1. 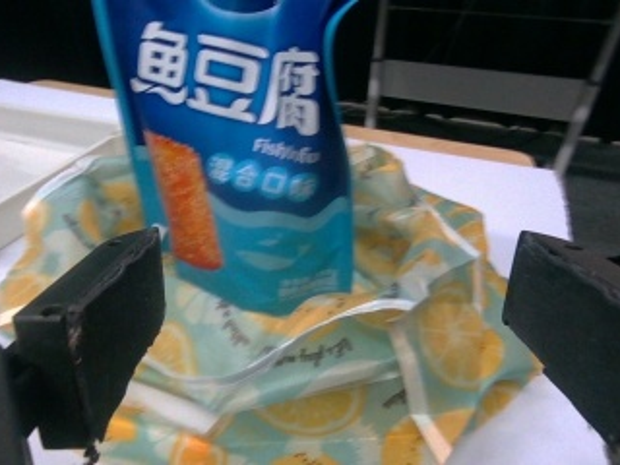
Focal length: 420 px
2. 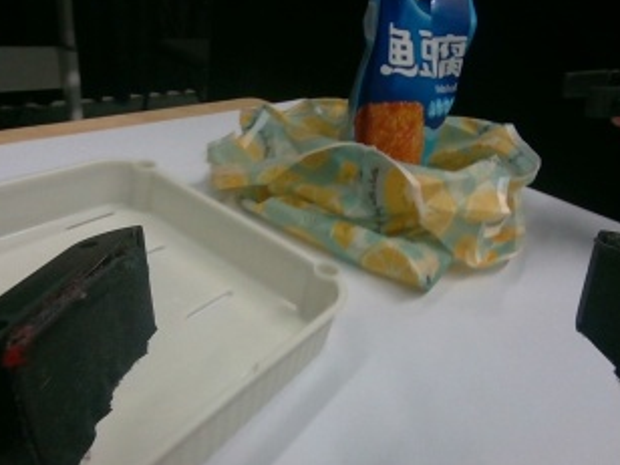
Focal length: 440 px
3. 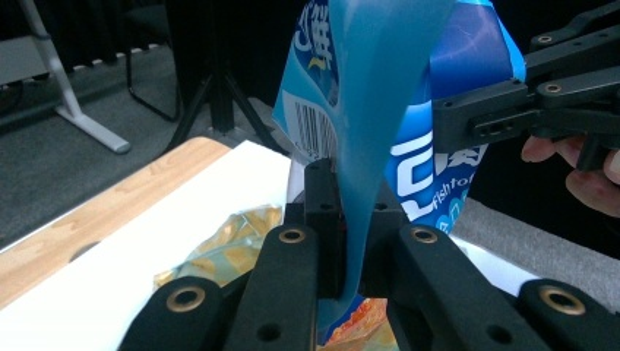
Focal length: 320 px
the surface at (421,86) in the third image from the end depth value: 170.5 cm
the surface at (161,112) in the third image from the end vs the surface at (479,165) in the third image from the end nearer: the surface at (161,112) in the third image from the end
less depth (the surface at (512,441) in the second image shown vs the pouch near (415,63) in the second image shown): the surface at (512,441) in the second image shown
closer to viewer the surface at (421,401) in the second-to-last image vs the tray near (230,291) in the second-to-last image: the surface at (421,401) in the second-to-last image
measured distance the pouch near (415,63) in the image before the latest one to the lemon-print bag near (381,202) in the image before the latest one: 11.8 cm
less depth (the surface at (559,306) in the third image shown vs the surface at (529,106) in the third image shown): the surface at (559,306) in the third image shown
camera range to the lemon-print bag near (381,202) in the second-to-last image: 32.5 cm
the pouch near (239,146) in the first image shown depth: 20.6 cm
